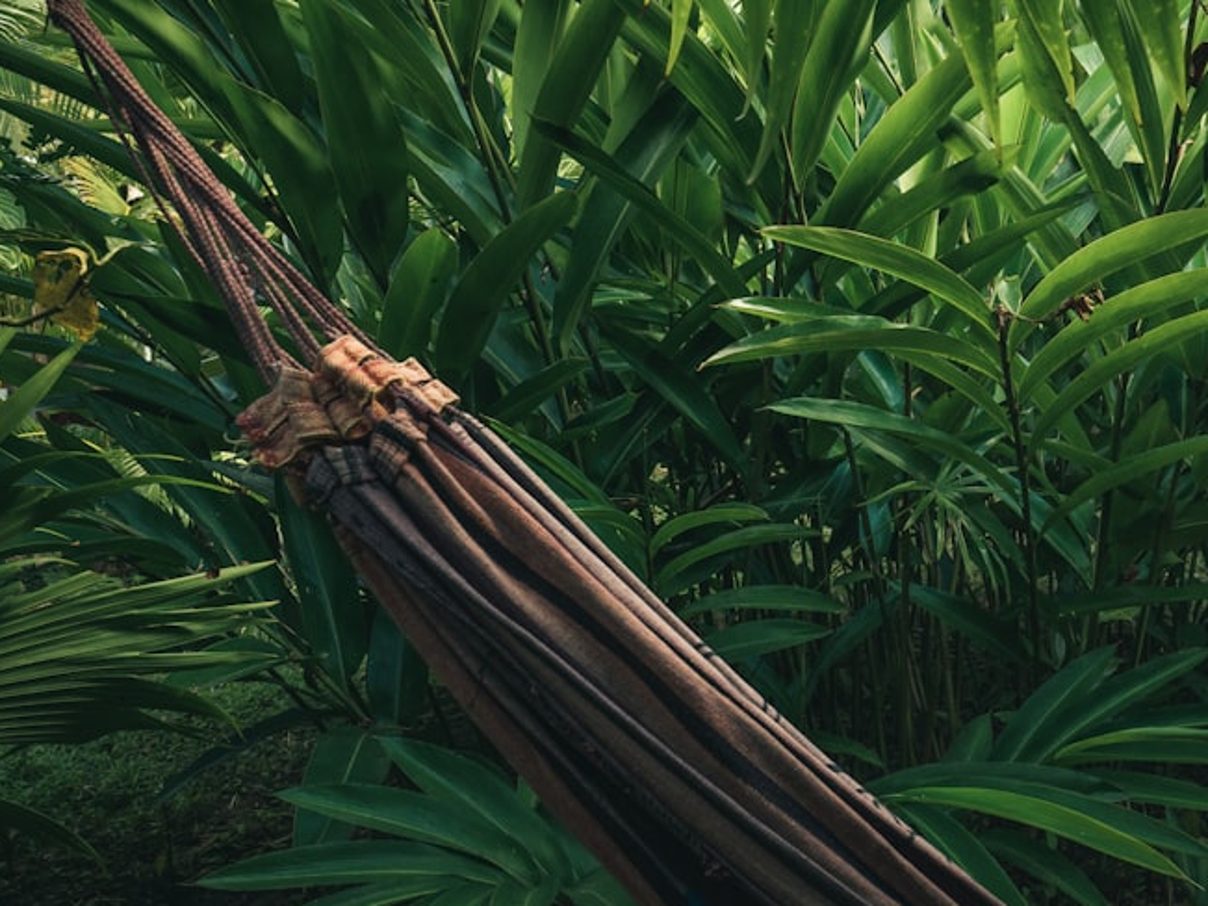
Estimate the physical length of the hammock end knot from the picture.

0.146 meters.

